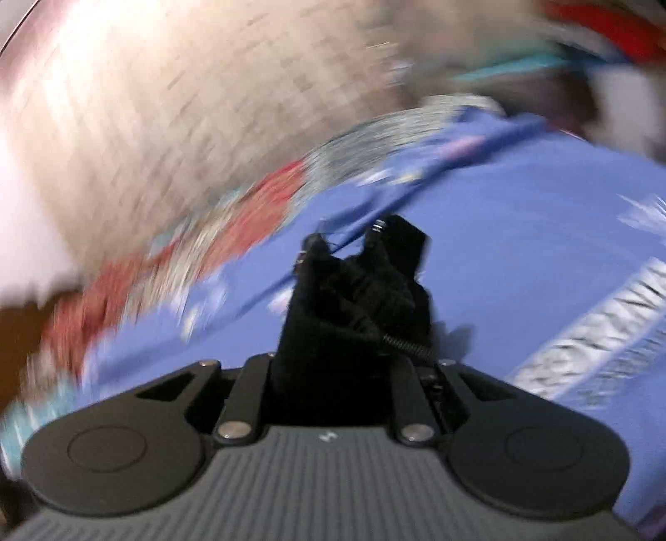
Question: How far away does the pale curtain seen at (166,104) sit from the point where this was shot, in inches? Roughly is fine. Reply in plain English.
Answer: Relative to the camera, the pale curtain seen at (166,104) sits at a depth of 45 in.

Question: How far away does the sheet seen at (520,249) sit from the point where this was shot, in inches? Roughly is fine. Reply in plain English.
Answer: Relative to the camera, the sheet seen at (520,249) sits at a depth of 9 in.

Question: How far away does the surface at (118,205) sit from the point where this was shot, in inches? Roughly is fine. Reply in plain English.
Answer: Relative to the camera, the surface at (118,205) sits at a depth of 52 in.

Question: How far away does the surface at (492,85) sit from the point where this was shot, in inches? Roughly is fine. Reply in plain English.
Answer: Relative to the camera, the surface at (492,85) sits at a depth of 19 in.

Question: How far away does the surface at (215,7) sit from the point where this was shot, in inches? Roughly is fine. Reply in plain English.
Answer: Relative to the camera, the surface at (215,7) sits at a depth of 39 in.

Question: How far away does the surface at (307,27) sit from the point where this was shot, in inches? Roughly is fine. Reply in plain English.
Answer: Relative to the camera, the surface at (307,27) sits at a depth of 42 in.

